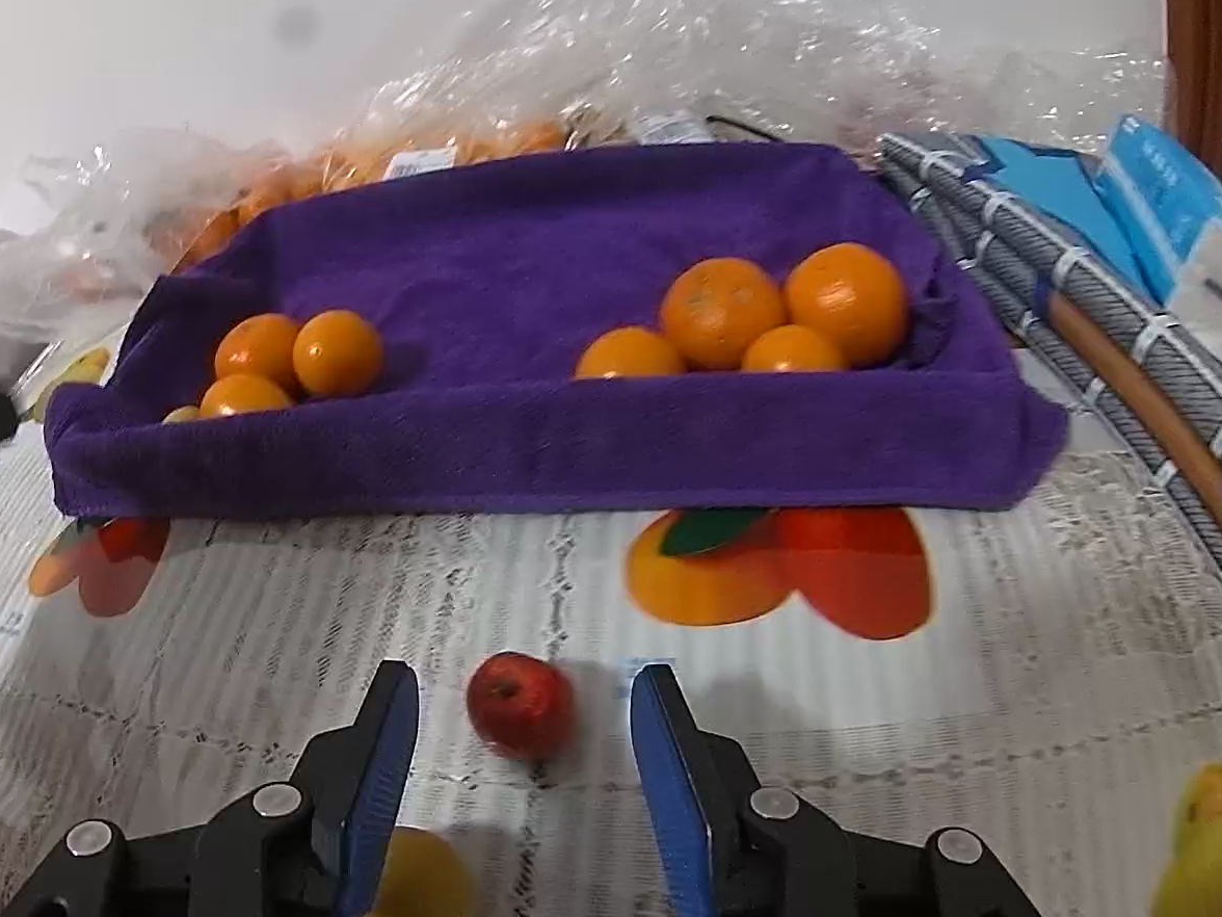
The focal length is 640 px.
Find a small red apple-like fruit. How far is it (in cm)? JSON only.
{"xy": [517, 700], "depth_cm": 12.9}
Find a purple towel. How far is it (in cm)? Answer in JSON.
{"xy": [488, 272], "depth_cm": 28.2}
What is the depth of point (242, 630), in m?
0.178
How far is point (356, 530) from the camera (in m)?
0.194
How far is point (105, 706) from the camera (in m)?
0.166
